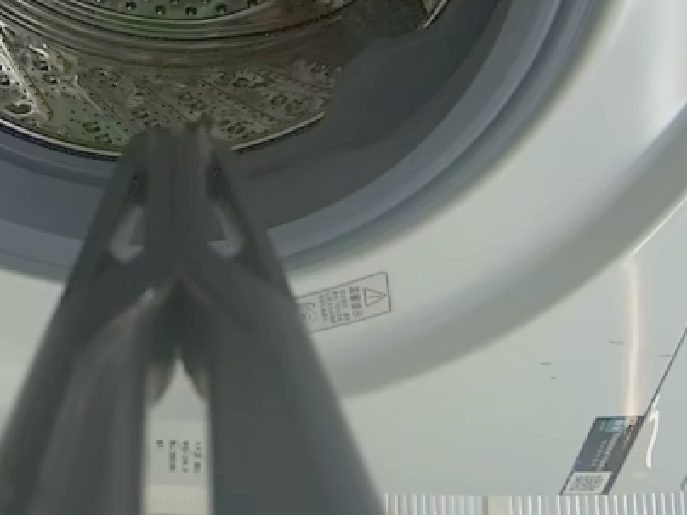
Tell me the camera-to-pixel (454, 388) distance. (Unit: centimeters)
43.6 cm
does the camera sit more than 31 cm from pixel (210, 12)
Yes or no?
yes
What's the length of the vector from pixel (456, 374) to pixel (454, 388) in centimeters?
0.9 cm
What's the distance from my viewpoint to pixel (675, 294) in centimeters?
40.9 cm
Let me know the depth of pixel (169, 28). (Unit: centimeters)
73.2 cm
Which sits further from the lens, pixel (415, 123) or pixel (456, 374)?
pixel (456, 374)
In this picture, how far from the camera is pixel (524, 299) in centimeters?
40.9 cm
